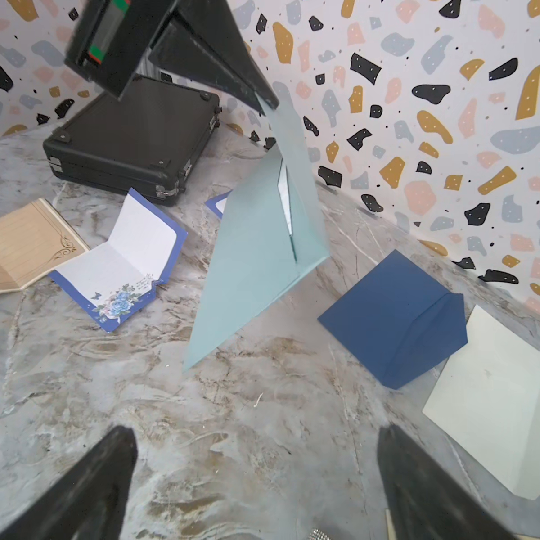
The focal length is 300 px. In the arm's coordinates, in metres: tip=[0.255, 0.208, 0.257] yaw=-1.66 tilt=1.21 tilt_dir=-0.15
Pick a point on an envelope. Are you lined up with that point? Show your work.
Envelope: at (398, 323)
Spot straight below the gripper: (219, 521)
Gap right in the picture: about 0.238 m
Gap up in the picture: about 0.215 m
Picture right, in the arm's axes = (cos(yaw), sin(yaw)) = (cos(-1.66), sin(-1.66)) = (-0.089, -0.996)
Picture up, in the arm's axes = (-sin(yaw), cos(yaw)) = (0.996, -0.089)
Move = gap right * picture right + gap up * picture up = 0.238 * (-0.089, -0.996) + 0.215 * (0.996, -0.089) = (0.193, -0.256) m
Target = tip + move = (0.255, 0.208) + (0.193, -0.256) = (0.448, -0.048) m
Distance to move = sqrt(0.193^2 + (-0.256)^2) = 0.321 m
Lined up (within 0.02 m)? 0.321 >= 0.02, so no
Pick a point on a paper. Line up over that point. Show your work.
Paper: at (506, 402)
Spot straight below the gripper: (219, 521)
Gap right in the picture: about 0.356 m
Gap up in the picture: about 0.119 m
Picture right, in the arm's axes = (cos(yaw), sin(yaw)) = (cos(-1.66), sin(-1.66)) = (-0.089, -0.996)
Picture up, in the arm's axes = (-sin(yaw), cos(yaw)) = (0.996, -0.089)
Move = gap right * picture right + gap up * picture up = 0.356 * (-0.089, -0.996) + 0.119 * (0.996, -0.089) = (0.087, -0.365) m
Target = tip + move = (0.255, 0.208) + (0.087, -0.365) = (0.342, -0.157) m
Distance to move = sqrt(0.087^2 + (-0.365)^2) = 0.375 m
Already lined up (within 0.02 m)? 0.375 >= 0.02, so no
